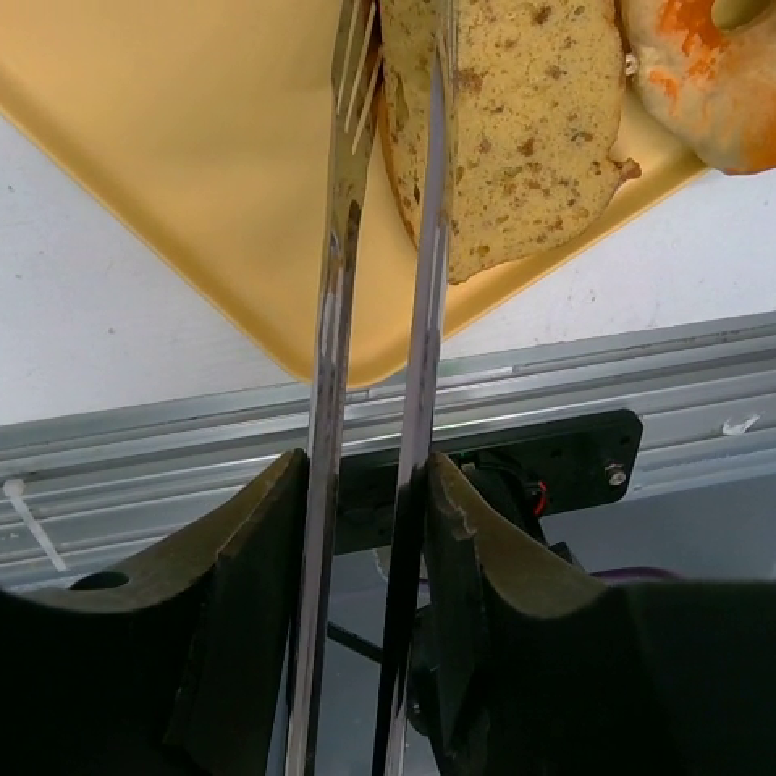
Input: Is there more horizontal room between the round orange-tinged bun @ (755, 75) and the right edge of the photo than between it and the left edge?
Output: no
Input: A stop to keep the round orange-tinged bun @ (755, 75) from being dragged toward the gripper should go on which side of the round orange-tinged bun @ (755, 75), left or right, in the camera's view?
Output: left
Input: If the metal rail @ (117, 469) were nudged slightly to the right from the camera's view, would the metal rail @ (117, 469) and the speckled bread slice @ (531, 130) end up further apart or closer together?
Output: closer together
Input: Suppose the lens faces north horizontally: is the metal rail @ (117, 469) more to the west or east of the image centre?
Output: west
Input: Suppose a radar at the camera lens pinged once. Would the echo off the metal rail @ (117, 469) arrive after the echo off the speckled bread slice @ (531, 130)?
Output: yes
